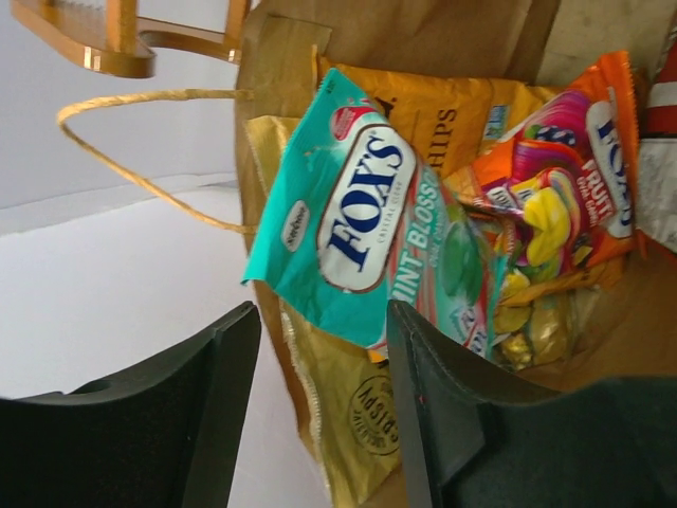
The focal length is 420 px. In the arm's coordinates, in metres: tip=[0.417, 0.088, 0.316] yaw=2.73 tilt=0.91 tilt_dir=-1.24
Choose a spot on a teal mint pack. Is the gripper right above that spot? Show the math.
Teal mint pack: at (361, 230)
Spot straight below the gripper: (383, 285)
Offset right in the picture: about -0.013 m
Offset up in the picture: about 0.022 m
Picture right, in the arm's axes = (cos(yaw), sin(yaw)) = (cos(2.73), sin(2.73)) = (-0.916, 0.400)
Picture up, in the arm's axes = (-sin(yaw), cos(yaw)) = (-0.400, -0.916)
Move = offset right * picture right + offset up * picture up = -0.013 * (-0.916, 0.400) + 0.022 * (-0.400, -0.916) = (0.003, -0.025) m
New position = tip + move = (0.417, 0.088) + (0.003, -0.025) = (0.420, 0.063) m
Length of the move = sqrt(0.003^2 + (-0.025)^2) = 0.025 m
Lined up (within 0.02 m)? 0.025 >= 0.02, so no
